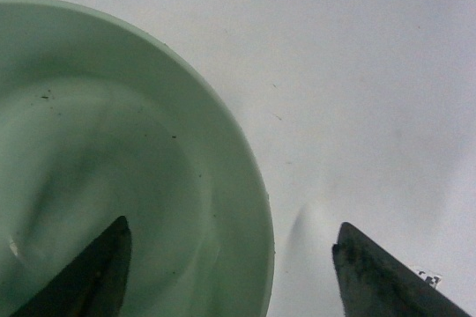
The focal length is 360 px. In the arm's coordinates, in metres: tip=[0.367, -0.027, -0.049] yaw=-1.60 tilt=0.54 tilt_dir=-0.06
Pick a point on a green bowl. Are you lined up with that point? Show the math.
Green bowl: at (78, 150)
Where the gripper would land: (226, 219)
Error right in the image ≈ -0.053 m
Error up in the image ≈ 0.022 m
Image right, in the arm's axes = (cos(yaw), sin(yaw)) = (cos(-1.60), sin(-1.60)) = (-0.029, -1.000)
Image up, in the arm's axes = (-sin(yaw), cos(yaw)) = (1.000, -0.029)
Move = error right × image right + error up × image up = -0.053 × (-0.029, -1.000) + 0.022 × (1.000, -0.029) = (0.024, 0.052) m
New position = tip + move = (0.367, -0.027) + (0.024, 0.052) = (0.391, 0.025) m
Distance to move = √(0.024² + 0.052²) = 0.057 m
Lined up (within 0.02 m)? 0.057 ≥ 0.02, so no
